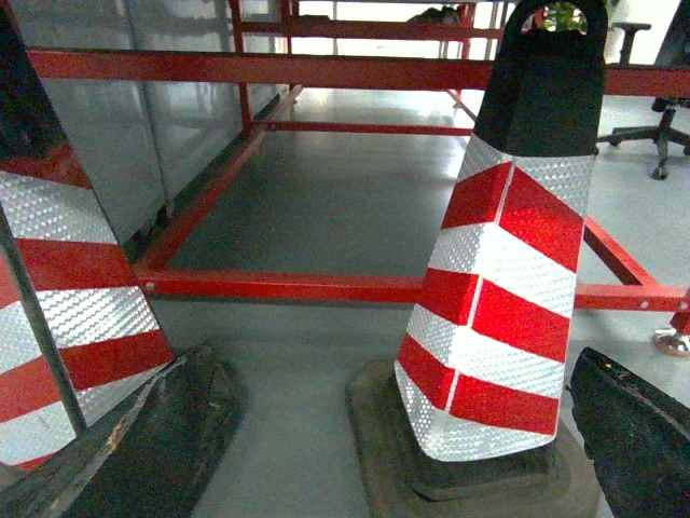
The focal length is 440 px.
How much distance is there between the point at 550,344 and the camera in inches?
21.19

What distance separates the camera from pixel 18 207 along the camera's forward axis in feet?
1.412

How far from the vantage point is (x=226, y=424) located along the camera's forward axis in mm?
714

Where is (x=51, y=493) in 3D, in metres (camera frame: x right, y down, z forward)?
(-0.042, 0.031, 0.061)

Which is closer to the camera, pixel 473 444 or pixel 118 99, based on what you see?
pixel 473 444

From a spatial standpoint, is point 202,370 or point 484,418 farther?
point 484,418

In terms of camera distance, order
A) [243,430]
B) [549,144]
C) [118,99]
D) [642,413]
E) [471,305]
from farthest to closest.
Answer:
[118,99] → [243,430] → [471,305] → [549,144] → [642,413]

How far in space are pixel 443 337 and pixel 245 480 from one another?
0.379m

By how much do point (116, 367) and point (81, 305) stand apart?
0.094 metres

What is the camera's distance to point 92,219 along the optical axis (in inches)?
19.86

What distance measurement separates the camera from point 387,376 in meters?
0.819

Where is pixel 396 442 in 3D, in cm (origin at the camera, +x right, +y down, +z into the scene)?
(6.5, 27.5, 69.0)

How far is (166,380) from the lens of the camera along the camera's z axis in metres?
0.081

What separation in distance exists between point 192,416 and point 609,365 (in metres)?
0.086

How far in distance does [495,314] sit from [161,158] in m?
1.110

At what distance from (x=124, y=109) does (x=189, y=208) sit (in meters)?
0.279

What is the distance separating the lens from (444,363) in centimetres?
54.7

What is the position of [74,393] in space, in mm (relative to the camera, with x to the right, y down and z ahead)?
(-317, 140, 490)

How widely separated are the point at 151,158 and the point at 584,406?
4.290ft

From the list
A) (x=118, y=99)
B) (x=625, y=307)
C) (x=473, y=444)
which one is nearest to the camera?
(x=473, y=444)

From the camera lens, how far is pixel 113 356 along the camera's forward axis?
534 millimetres

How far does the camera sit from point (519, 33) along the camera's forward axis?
1.421ft
